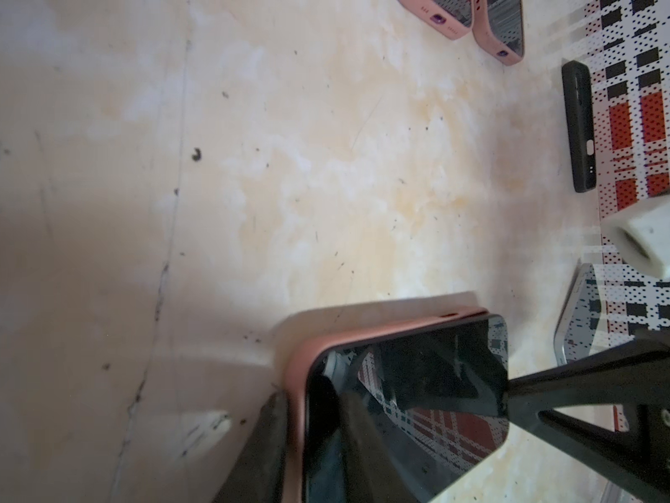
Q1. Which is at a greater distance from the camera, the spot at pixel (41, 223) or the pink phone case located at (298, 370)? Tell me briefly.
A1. The pink phone case located at (298, 370), by depth.

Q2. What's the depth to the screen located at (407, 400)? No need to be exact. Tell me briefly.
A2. About 0.12 meters from the camera.

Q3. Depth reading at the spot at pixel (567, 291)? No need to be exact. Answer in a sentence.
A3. I'd estimate 0.33 meters.

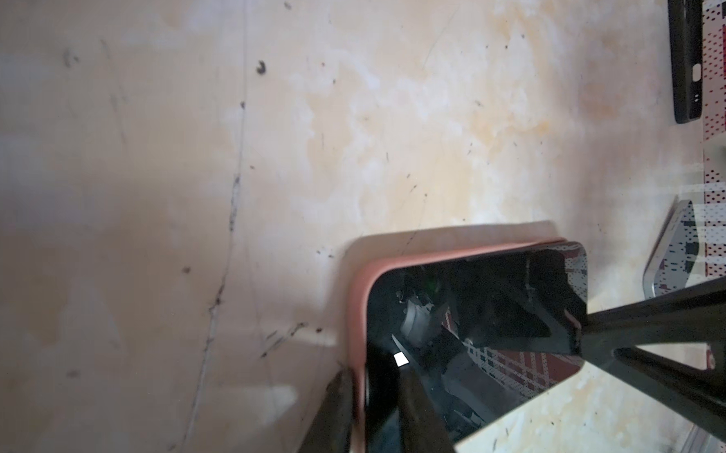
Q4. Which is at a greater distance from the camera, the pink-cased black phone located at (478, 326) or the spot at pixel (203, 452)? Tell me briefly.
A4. The pink-cased black phone located at (478, 326), by depth.

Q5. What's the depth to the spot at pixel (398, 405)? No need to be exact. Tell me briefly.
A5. About 0.09 meters from the camera.

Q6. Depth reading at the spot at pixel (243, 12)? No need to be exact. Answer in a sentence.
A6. I'd estimate 0.08 meters.

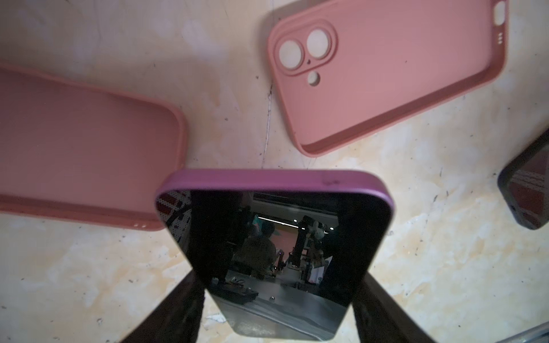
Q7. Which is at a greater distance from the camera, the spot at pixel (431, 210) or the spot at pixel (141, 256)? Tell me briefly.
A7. The spot at pixel (431, 210), by depth.

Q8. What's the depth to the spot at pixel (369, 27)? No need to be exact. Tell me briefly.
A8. About 0.12 meters from the camera.

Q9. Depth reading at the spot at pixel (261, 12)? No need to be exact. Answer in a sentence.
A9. I'd estimate 0.11 meters.

